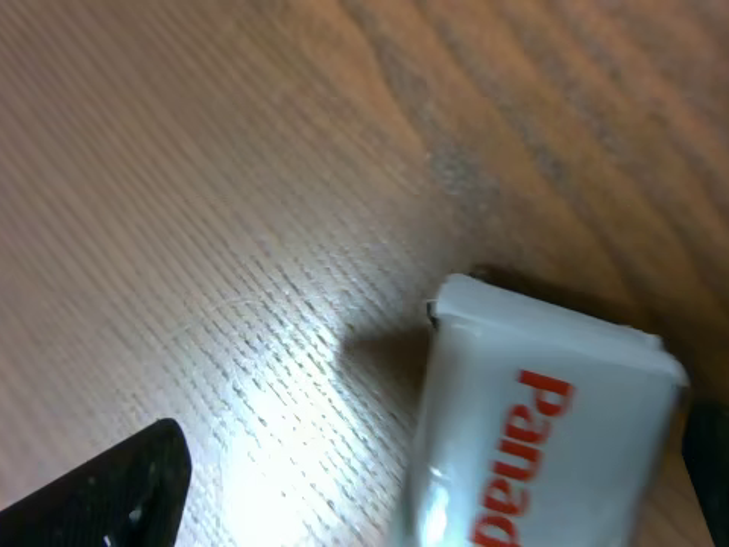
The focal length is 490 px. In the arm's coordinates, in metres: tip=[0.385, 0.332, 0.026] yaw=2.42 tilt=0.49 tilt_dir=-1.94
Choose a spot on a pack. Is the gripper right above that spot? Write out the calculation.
Pack: pixel (550, 418)
Where the gripper would land: (425, 445)
Error right in the image ≈ 0.025 m
Error up in the image ≈ 0.007 m
Image right, in the arm's axes = (cos(yaw), sin(yaw)) = (cos(2.42), sin(2.42)) = (-0.751, 0.661)
Image up, in the arm's axes = (-sin(yaw), cos(yaw)) = (-0.661, -0.751)
Move = error right · image right + error up · image up = 0.025 · (-0.751, 0.661) + 0.007 · (-0.661, -0.751) = (-0.023, 0.011) m
New position = tip + move = (0.385, 0.332) + (-0.023, 0.011) = (0.362, 0.343) m
Distance to move = √((-0.023)² + 0.011²) = 0.025 m
Lined up (within 0.02 m)? 0.025 ≥ 0.02, so no
